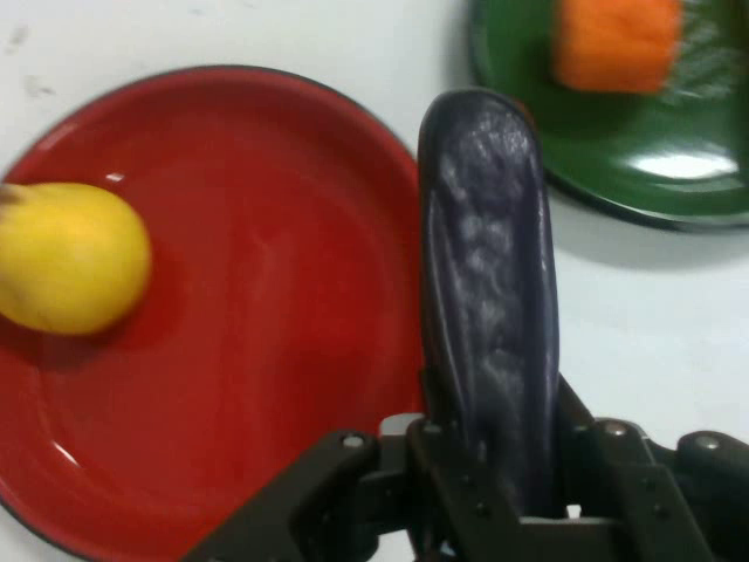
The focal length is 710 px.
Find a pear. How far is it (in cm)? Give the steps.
Position in the image: (70, 259)
Opposite edges: (76, 183), (76, 335)
Size in the image = 335 − 183 = 152 px
True size ≈ 6.8 cm
Distance = focal length × true size ÷ size in the image = 710 × 6.8 ÷ 152 = 31.8 cm
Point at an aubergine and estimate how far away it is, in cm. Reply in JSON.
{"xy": [486, 269], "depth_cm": 16.2}
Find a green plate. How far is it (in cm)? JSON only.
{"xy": [655, 176], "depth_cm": 34.8}
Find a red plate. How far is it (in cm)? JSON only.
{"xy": [282, 294], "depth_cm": 35.3}
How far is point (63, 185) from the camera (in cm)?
31.9
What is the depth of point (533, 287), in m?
0.162
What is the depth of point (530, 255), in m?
0.164
